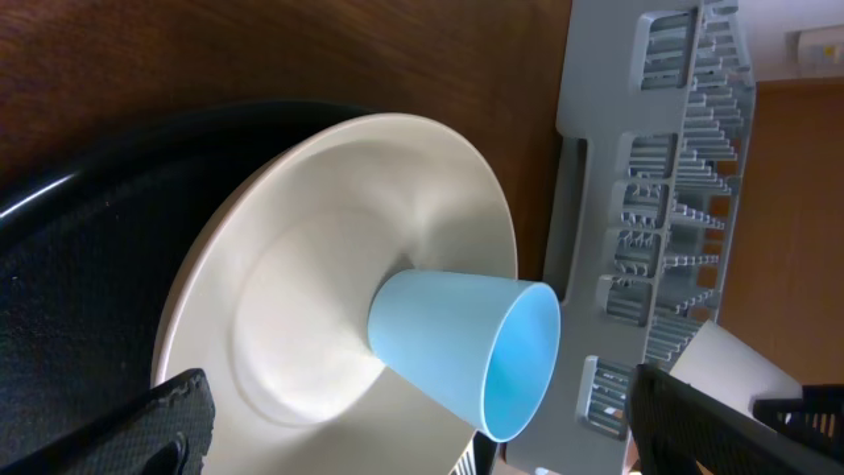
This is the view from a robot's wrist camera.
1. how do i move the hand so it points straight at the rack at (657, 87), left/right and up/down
right: 18.6 centimeters; up: 3.1 centimeters
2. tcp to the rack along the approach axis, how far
28.6 centimeters
